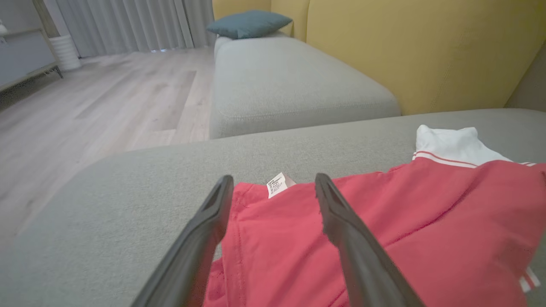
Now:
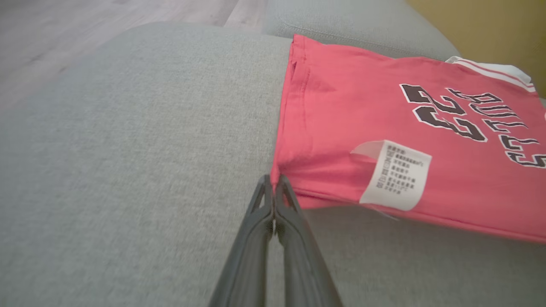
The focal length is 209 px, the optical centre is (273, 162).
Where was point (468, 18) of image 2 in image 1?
[383, 58]
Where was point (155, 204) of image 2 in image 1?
out of view
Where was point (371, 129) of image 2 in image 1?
[299, 255]
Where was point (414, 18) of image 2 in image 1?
[339, 71]
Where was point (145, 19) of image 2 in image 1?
[106, 128]
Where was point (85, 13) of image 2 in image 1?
[47, 137]
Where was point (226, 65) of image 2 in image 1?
[159, 206]
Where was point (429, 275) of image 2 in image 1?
out of view
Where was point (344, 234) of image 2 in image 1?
out of view
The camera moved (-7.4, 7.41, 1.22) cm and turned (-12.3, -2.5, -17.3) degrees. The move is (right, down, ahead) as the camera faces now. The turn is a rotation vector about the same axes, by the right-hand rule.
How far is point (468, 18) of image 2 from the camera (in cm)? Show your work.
Match in image 1: (383, 58)
Lens distortion: too large to triangulate
Depth by eye ≈ 59.1 cm
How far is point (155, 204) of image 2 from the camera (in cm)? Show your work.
Match in image 1: out of view, so can't triangulate
Depth by eye ≈ 13.6 cm
